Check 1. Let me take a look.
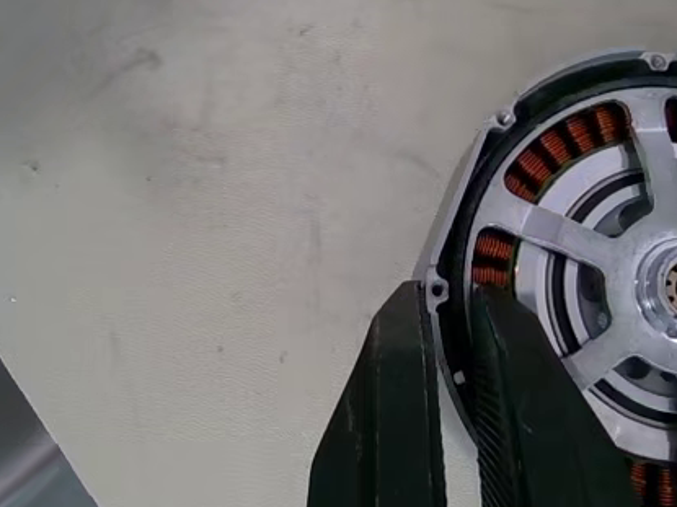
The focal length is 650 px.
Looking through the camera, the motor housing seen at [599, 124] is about 107mm away.
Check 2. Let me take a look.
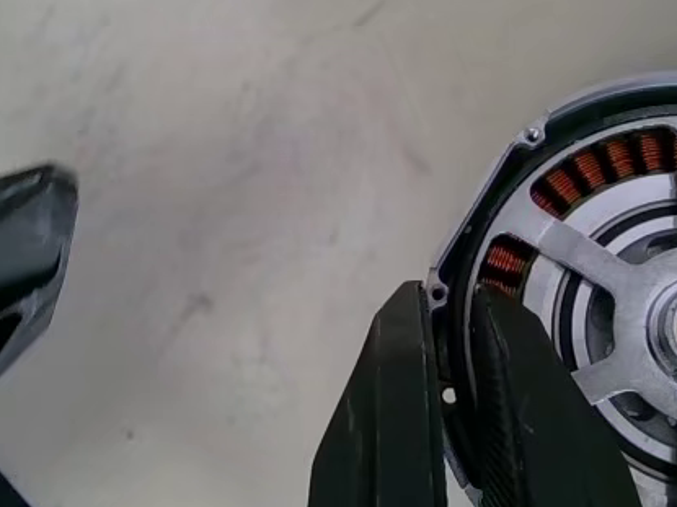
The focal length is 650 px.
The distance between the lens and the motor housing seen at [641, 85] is 95mm.
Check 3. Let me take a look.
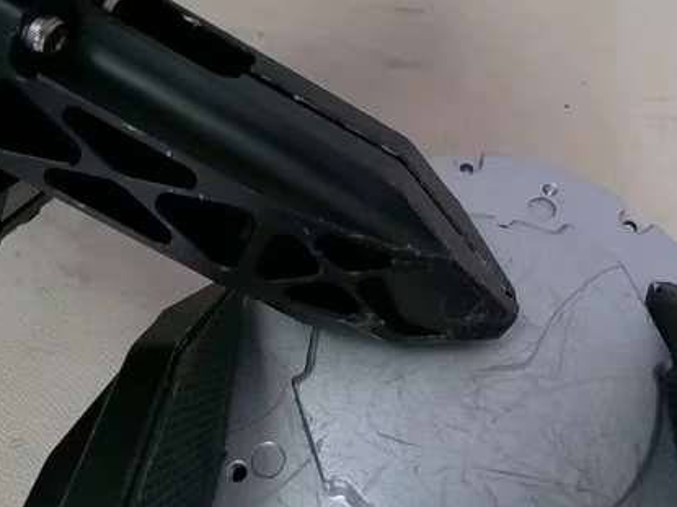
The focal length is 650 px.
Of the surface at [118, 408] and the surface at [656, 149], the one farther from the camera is the surface at [656, 149].
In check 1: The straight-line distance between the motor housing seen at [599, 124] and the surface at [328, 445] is 72mm.
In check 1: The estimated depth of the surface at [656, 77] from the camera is 104mm.
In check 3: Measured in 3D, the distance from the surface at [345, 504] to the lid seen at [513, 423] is 25mm.
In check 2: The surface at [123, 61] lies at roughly 192mm from the camera.
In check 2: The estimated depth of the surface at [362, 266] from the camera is 162mm.
